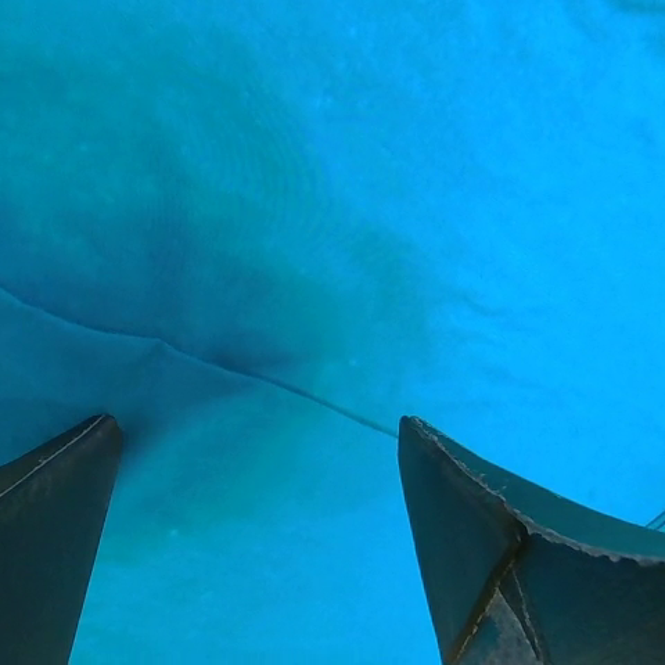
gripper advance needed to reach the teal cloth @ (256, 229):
4.1 cm
